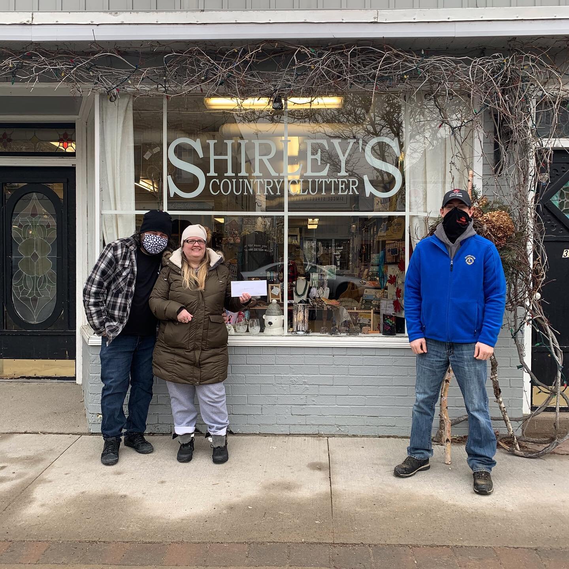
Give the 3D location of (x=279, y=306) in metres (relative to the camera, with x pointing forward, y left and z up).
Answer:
(5.02, 0.05, -0.21)

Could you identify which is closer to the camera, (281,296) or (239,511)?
(239,511)

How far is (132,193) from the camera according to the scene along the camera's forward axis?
16.1 feet

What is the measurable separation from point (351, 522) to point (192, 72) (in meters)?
3.81

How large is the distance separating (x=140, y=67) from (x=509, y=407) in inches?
173

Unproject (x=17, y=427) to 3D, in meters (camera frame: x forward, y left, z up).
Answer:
(4.93, 2.48, -1.33)

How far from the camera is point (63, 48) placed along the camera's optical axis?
4.64 m

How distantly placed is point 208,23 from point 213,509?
371 centimetres

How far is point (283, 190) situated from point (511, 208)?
6.57 feet

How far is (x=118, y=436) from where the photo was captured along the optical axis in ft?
14.1

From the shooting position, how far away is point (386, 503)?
355 centimetres

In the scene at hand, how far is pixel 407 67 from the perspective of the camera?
4453 mm

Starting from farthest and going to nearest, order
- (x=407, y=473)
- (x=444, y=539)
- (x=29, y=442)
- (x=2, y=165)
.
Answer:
(x=2, y=165), (x=29, y=442), (x=407, y=473), (x=444, y=539)

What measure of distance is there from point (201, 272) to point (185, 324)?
0.42 m

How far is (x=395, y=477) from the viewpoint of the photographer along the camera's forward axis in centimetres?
393

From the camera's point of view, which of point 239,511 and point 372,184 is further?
point 372,184

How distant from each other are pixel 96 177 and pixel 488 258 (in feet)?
11.2

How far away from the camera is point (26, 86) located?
495 centimetres

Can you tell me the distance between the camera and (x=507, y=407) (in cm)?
465

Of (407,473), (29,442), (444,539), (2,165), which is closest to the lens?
(444,539)

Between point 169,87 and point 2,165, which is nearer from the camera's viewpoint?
point 169,87

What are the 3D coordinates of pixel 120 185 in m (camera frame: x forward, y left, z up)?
(4.89, 1.52, 0.92)

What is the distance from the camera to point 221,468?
4094 millimetres
